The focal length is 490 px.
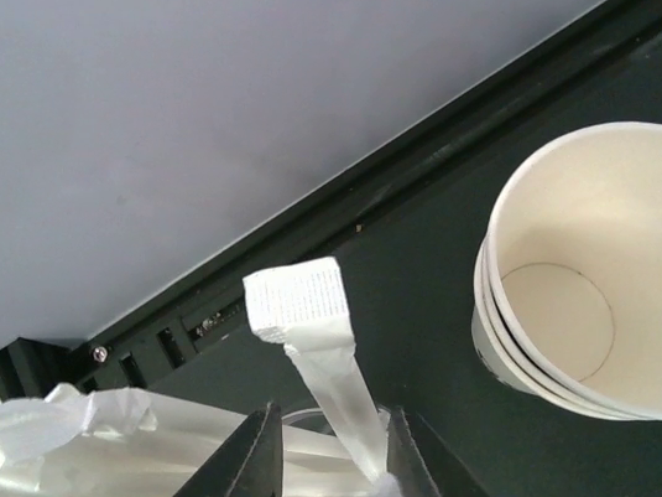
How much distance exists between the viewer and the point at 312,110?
296mm

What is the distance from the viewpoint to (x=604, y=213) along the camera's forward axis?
187mm

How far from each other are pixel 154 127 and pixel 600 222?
207 mm

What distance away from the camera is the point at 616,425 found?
9.87 inches

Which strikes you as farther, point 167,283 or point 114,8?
point 167,283

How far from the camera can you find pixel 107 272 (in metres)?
0.309

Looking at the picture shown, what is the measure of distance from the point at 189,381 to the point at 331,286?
0.249 m

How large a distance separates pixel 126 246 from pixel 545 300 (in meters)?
0.242

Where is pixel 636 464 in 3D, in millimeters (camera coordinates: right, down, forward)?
(158, 112, 243)

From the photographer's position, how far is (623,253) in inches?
7.90

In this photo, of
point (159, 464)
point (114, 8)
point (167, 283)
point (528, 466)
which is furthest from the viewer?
point (167, 283)

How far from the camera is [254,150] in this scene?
29.6cm

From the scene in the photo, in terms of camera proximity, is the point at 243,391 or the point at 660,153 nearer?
the point at 660,153

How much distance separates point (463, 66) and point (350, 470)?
29.1cm

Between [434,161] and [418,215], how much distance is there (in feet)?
0.144

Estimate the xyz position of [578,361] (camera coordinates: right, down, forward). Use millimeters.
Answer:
(119, 54, 229)

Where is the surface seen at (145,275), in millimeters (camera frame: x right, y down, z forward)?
(-127, 19, 333)

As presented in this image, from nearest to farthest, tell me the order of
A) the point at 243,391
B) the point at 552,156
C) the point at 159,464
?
the point at 159,464 → the point at 552,156 → the point at 243,391

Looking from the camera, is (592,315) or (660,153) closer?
(660,153)

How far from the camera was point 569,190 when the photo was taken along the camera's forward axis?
0.177m

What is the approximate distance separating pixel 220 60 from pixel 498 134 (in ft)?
0.637

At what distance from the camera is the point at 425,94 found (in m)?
0.346

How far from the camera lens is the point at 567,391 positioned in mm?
139
